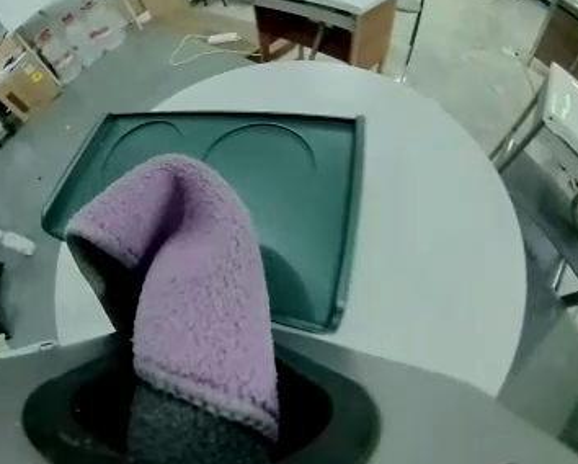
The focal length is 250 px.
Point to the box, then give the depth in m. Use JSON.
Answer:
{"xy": [304, 195], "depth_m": 0.158}

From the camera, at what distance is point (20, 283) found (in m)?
0.803

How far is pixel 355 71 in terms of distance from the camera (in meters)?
0.300

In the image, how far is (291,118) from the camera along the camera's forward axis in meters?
0.178

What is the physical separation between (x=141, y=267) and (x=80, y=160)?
0.182 m

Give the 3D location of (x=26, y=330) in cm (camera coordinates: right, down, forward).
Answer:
(-119.8, 54.4, 72.2)

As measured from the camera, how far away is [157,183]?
82mm

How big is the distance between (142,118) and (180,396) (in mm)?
229

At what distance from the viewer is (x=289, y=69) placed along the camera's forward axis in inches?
12.01

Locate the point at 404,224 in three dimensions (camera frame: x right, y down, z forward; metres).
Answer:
(0.102, -0.005, 0.226)

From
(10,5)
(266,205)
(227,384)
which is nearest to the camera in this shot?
(227,384)

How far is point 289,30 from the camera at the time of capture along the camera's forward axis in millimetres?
1177

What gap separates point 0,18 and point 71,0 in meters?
0.888

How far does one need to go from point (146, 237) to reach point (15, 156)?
2.478m

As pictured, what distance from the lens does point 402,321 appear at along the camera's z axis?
19.7cm

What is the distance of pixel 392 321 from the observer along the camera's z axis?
19.7 cm

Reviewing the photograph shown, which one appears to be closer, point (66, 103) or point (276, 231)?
point (276, 231)

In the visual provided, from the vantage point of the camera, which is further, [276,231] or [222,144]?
[222,144]

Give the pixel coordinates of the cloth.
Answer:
(185,276)
